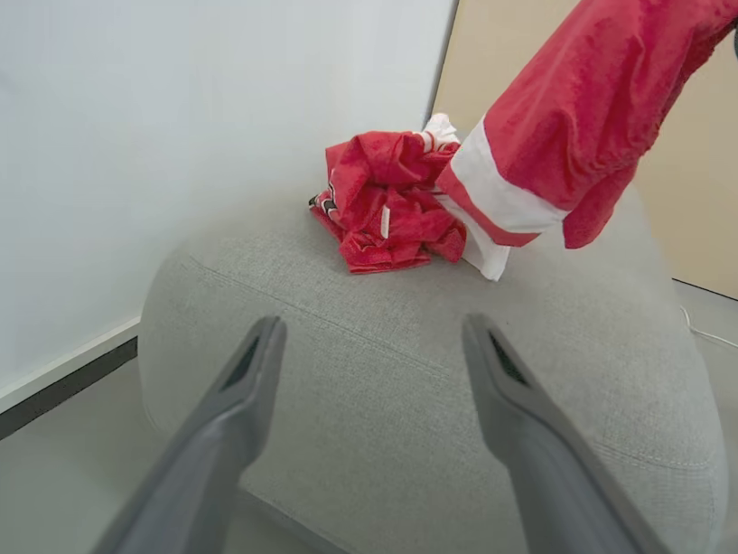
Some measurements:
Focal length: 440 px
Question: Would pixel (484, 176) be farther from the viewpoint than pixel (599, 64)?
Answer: Yes

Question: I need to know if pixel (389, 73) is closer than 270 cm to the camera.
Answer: Yes

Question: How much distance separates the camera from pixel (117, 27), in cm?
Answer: 51.8

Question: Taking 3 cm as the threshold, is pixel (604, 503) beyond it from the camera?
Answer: Yes

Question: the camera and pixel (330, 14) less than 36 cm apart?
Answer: No

